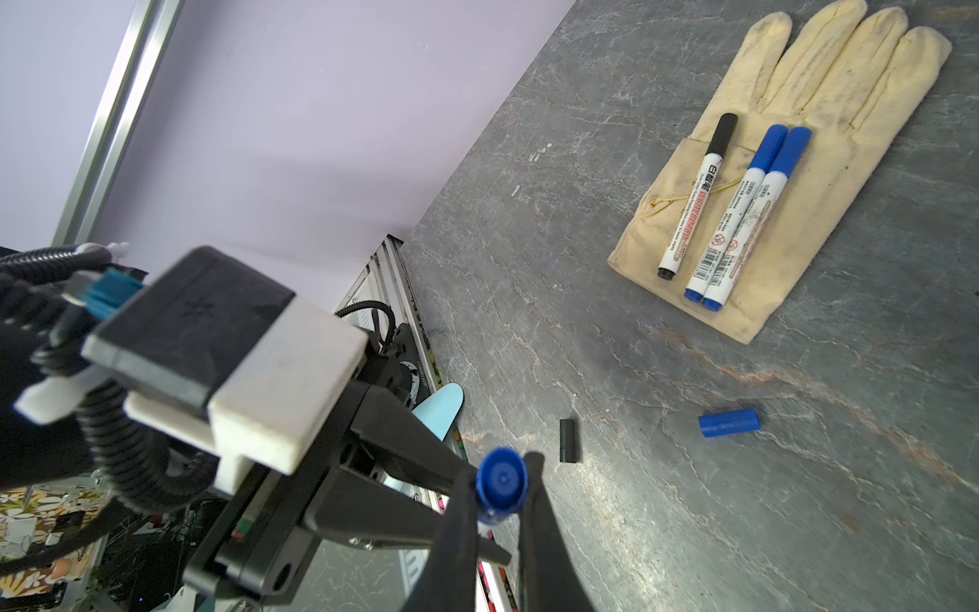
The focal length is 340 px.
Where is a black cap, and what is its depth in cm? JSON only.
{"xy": [729, 120], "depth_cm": 28.3}
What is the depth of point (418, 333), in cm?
52.1
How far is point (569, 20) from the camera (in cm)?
50.4
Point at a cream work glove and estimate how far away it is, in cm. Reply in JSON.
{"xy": [848, 83], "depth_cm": 24.1}
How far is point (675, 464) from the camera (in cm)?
25.5
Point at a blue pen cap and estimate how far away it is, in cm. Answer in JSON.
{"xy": [797, 141], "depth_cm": 24.7}
